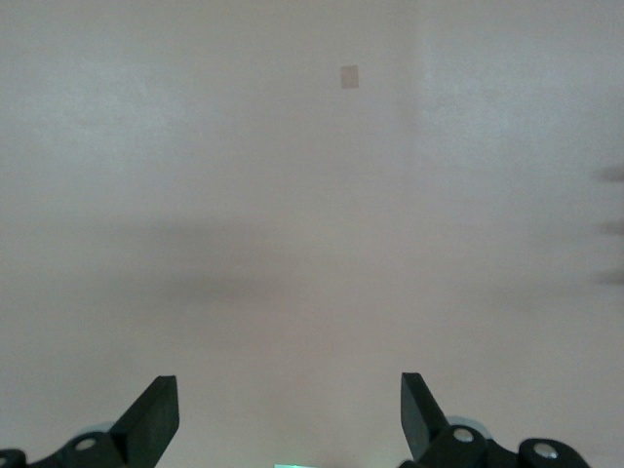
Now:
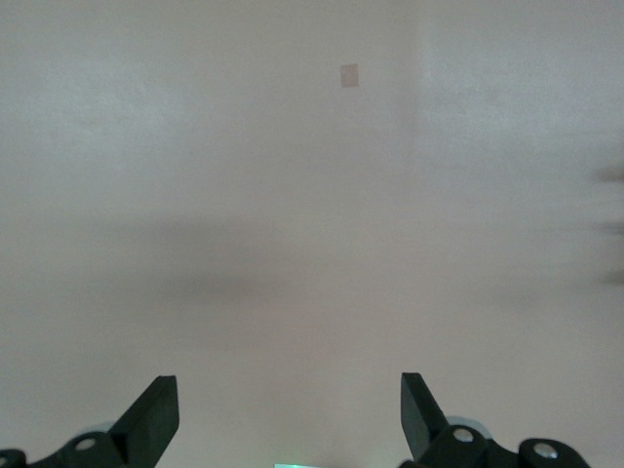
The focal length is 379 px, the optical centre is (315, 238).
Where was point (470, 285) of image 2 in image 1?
[470, 285]
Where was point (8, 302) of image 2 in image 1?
[8, 303]
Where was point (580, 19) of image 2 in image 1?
[579, 20]
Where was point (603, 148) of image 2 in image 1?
[601, 149]
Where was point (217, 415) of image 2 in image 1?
[217, 416]
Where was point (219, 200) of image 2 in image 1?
[220, 201]
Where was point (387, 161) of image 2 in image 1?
[387, 162]
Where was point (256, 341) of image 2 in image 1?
[257, 342]
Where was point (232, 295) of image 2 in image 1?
[232, 296]
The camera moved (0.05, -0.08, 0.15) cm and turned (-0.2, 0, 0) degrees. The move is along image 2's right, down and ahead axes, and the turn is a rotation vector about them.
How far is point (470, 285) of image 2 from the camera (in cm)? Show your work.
In image 1: (470, 285)
Lens distortion: small
Corrected for the turn = (470, 285) rotated by (0.2, 0, 0) degrees = (470, 284)
Parallax in y = 284 - 285 = -1 px, too small to triangulate
Depth ≈ 57.1 cm
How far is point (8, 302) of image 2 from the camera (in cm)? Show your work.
In image 1: (8, 303)
Lens distortion: small
Corrected for the turn = (8, 303) rotated by (0.2, 0, 0) degrees = (8, 302)
Parallax in x = 8 - 8 = 0 px, too small to triangulate
Depth ≈ 61.6 cm
